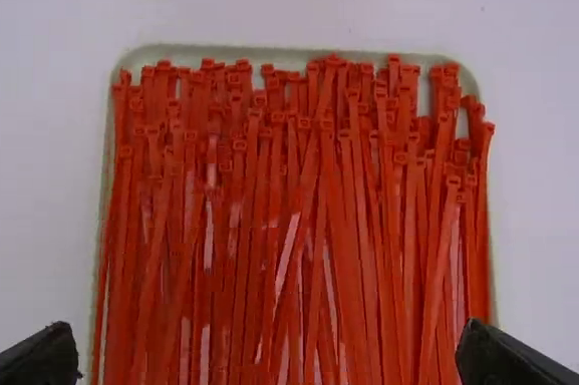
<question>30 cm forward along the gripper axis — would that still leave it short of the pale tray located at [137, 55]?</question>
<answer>no</answer>
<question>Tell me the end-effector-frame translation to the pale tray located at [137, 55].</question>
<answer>left 3.6 in, up 1.7 in, forward 8.8 in</answer>
